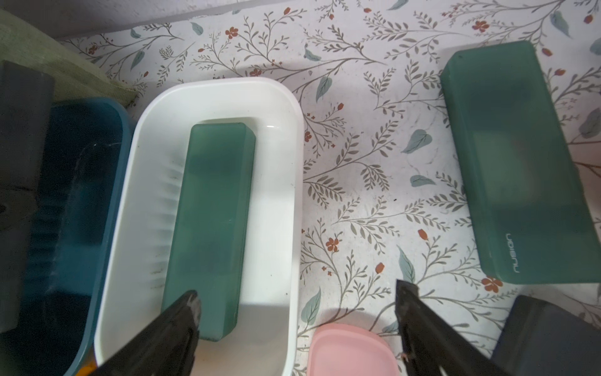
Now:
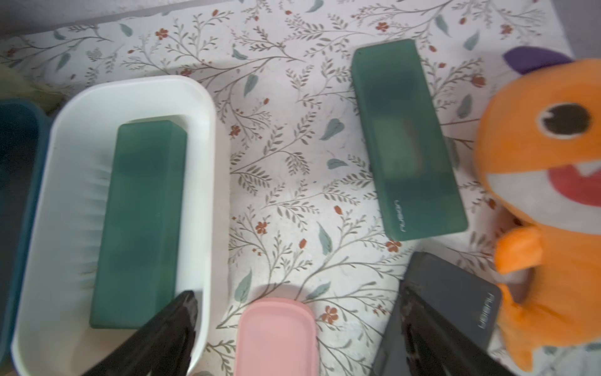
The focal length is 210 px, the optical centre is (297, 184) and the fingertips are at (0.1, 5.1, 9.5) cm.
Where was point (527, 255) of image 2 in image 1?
out of view
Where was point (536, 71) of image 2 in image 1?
out of view
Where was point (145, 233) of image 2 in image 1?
[216, 237]
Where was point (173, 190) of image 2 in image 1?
[243, 196]
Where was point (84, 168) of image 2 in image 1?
[159, 167]
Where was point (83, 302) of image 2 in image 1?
[154, 301]
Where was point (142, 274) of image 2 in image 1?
[212, 281]
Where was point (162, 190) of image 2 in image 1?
[234, 195]
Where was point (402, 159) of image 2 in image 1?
[510, 183]
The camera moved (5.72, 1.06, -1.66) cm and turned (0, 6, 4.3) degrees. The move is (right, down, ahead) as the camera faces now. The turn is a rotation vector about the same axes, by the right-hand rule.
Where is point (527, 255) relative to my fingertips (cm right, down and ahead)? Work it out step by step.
Match in image 1: out of view, so can't triangulate
Estimated depth ≈ 18.0 cm
Right of the camera ≈ 19.7 cm
Down from the camera ≈ 5.7 cm
From the fingertips = (right, down, depth) - fingertips = (19.7, 5.7, 18.0) - (0.1, 5.1, 9.5) = (19.6, 0.6, 8.5) cm
Between the fingers? no
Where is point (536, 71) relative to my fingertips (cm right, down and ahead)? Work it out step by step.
Match in image 1: out of view, so can't triangulate
Estimated depth ≈ 16.9 cm
Right of the camera ≈ 19.3 cm
Down from the camera ≈ -8.5 cm
From the fingertips = (right, down, depth) - fingertips = (19.3, -8.5, 16.9) - (0.1, 5.1, 9.5) = (19.2, -13.6, 7.4) cm
Between the fingers? no
